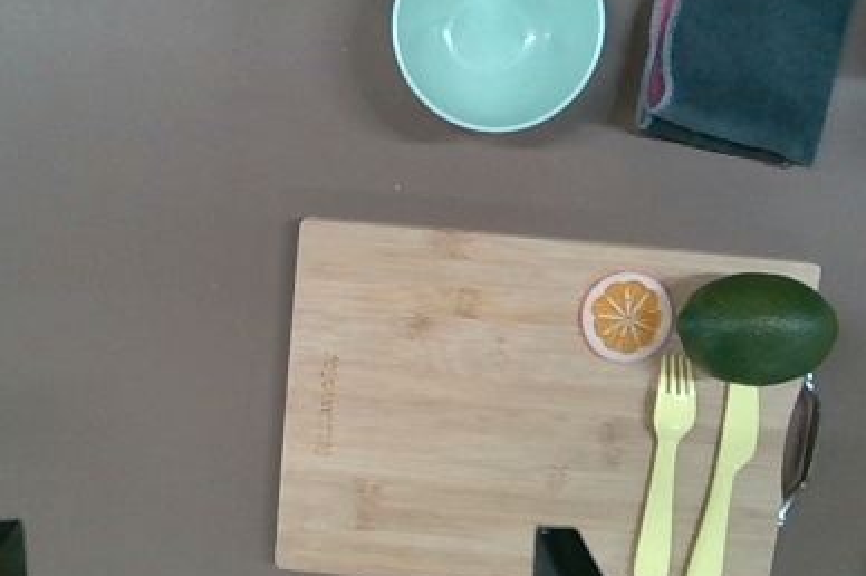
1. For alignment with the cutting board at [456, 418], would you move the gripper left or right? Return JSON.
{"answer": "right"}
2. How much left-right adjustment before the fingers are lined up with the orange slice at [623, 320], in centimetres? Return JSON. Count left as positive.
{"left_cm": -19}
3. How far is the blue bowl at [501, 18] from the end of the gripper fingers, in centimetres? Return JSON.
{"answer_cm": 42}
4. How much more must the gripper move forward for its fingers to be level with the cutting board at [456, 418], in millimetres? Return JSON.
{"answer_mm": 390}
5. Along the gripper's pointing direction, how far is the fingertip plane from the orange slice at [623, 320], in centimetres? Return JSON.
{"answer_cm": 38}
